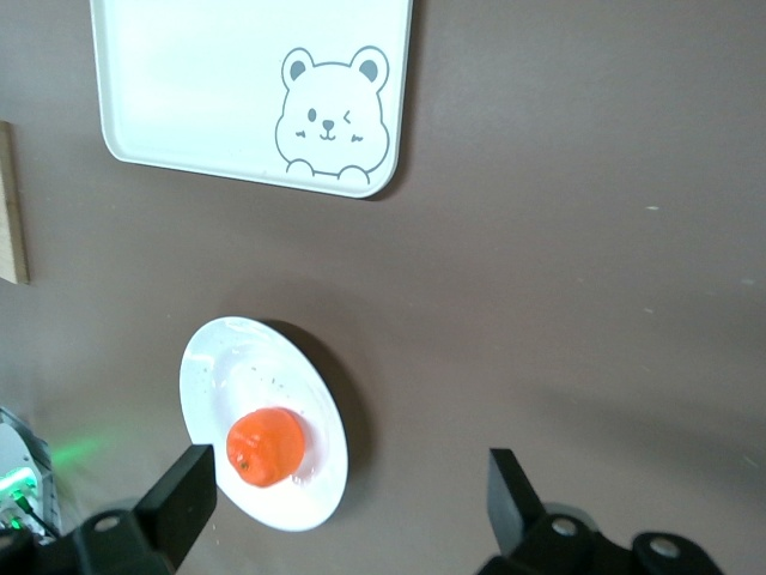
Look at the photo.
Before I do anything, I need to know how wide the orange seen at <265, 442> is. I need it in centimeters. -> That'd be about 7.1 centimetres.
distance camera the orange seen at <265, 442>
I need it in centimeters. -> That's 42.4 centimetres.
